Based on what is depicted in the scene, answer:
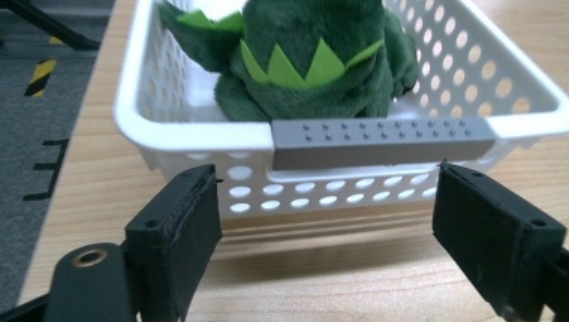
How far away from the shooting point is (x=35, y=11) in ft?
3.436

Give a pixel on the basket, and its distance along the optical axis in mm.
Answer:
(351,189), 151 mm

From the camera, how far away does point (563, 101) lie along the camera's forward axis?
0.129 m

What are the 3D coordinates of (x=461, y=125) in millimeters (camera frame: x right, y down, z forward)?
(63, -13, 114)

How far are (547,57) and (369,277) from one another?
30.3cm

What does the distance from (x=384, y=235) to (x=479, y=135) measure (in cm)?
7.6

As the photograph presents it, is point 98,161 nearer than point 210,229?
No

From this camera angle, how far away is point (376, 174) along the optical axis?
5.62 inches

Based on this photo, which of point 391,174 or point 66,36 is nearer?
point 391,174

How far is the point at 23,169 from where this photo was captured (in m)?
0.856

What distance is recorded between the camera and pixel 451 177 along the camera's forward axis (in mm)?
95

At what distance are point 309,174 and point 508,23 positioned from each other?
342mm

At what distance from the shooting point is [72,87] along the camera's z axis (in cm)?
105.2

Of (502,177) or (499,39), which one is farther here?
(502,177)

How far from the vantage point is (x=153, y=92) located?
130 mm

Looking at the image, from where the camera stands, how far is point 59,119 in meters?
0.970

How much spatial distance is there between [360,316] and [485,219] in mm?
87

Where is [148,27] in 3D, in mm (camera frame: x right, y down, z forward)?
(-55, -54, 133)
